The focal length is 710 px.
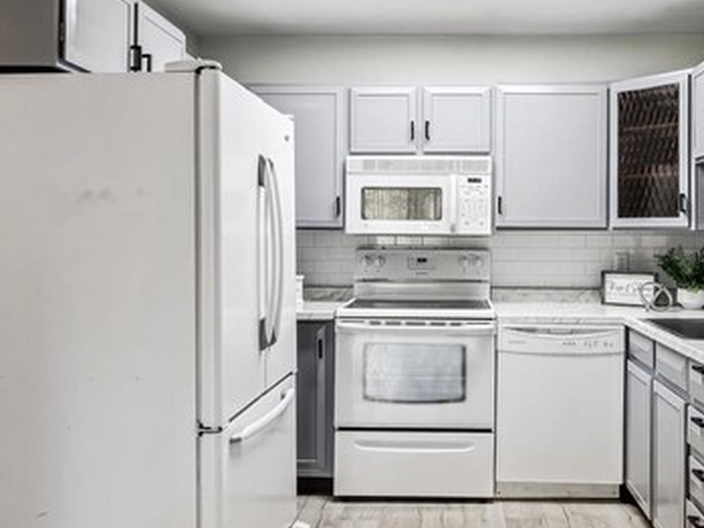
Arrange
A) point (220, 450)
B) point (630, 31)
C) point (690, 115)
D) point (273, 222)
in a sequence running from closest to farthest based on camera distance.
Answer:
point (220, 450)
point (273, 222)
point (690, 115)
point (630, 31)

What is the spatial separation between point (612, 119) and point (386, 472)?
7.23 ft

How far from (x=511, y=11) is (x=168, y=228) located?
7.59ft

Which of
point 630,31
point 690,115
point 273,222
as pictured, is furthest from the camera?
point 630,31

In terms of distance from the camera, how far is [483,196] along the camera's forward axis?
148 inches

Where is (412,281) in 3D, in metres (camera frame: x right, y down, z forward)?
(0.36, 0.10, 4.13)

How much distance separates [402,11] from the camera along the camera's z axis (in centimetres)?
370

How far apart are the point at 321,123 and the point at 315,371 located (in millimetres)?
1366

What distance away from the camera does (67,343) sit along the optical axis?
7.35 feet

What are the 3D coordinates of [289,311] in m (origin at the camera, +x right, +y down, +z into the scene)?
(-0.25, 0.19, 2.98)

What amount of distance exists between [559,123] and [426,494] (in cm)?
208

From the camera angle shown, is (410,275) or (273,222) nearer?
(273,222)

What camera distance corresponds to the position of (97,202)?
2.22 metres

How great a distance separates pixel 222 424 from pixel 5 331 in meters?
0.70

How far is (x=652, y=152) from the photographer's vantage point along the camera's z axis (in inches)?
139

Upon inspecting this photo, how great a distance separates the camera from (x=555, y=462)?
3.42 m

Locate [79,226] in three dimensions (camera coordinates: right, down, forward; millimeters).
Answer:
(-795, -112, 2230)

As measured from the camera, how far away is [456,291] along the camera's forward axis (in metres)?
4.09

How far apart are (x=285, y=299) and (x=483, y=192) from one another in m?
1.40

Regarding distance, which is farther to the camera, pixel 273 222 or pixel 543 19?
pixel 543 19

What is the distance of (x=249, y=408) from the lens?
2.47m

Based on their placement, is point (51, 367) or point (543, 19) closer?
point (51, 367)

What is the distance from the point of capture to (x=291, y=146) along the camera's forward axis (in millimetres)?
3010
